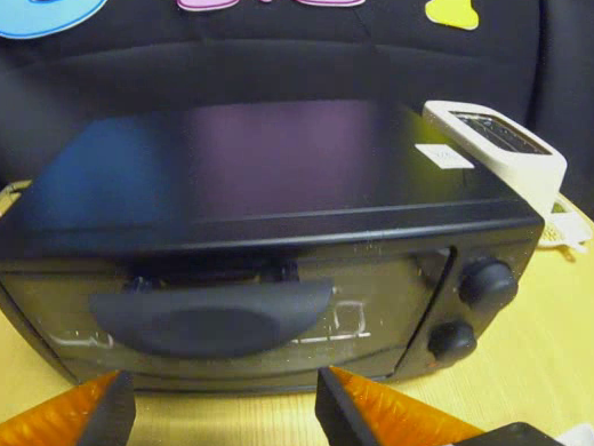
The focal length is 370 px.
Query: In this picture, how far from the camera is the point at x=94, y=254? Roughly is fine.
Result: 15 cm
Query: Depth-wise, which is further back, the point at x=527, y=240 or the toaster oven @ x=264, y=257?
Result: The point at x=527, y=240
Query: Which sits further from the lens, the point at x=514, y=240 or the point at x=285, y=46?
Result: The point at x=285, y=46
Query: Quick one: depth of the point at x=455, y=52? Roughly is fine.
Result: 71 cm
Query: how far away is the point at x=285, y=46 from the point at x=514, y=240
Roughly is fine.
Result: 60 cm
